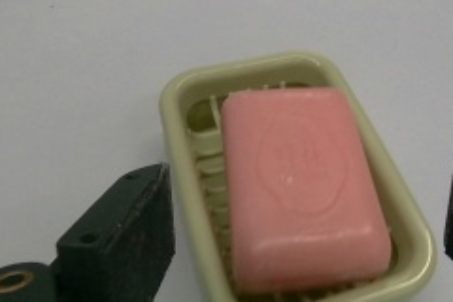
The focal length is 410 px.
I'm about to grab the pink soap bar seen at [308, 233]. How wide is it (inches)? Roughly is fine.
2 inches

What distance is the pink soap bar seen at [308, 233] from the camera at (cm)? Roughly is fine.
13 centimetres

